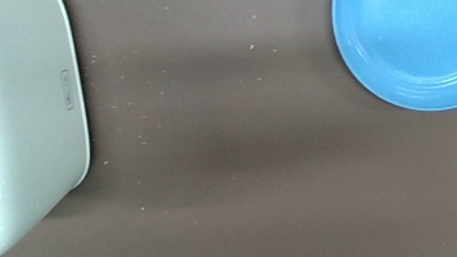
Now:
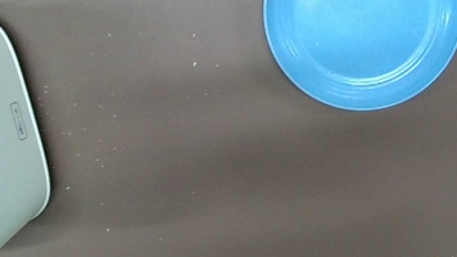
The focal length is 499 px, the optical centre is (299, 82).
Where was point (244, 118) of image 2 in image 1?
[296, 107]
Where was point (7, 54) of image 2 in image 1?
[60, 19]
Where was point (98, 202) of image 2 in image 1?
[135, 180]
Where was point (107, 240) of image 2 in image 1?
[140, 220]
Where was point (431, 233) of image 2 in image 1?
out of view
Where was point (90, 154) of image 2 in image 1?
[132, 130]
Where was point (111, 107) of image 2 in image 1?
[159, 83]
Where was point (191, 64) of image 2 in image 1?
[248, 47]
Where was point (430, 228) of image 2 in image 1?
out of view
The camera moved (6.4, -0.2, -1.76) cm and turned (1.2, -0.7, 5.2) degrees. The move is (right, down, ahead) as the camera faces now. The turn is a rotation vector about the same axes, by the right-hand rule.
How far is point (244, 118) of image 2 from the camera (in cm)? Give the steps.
Match in image 1: (296, 107)
Lens distortion: small
Corrected for the turn = (296, 107) rotated by (-1.2, 0.7, -5.2) degrees = (305, 117)
Disparity in x = 305 - 244 = 61 px
Pixels from centre = 305 - 299 = 6 px
Depth = (focal length × move right - pixels from centre × move ahead) / disparity = (499 × 6.4 - 6 × (-1.76)) / 61 = (3193.6 - (-10.56)) / 61 = 3204.16 / 61 = 52.5 cm
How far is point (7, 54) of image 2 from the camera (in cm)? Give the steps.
Match in image 1: (60, 19)
Lens distortion: small
Corrected for the turn = (60, 19) rotated by (-1.2, 0.7, -5.2) degrees = (64, 51)
Disparity in x = 64 - 7 = 57 px
Pixels from centre = 64 - 299 = -235 px
Depth = (focal length × move right - pixels from centre × move ahead) / disparity = (499 × 6.4 - (-235) × (-1.76)) / 57 = (3193.6 - 413.6) / 57 = 2780 / 57 = 48.8 cm
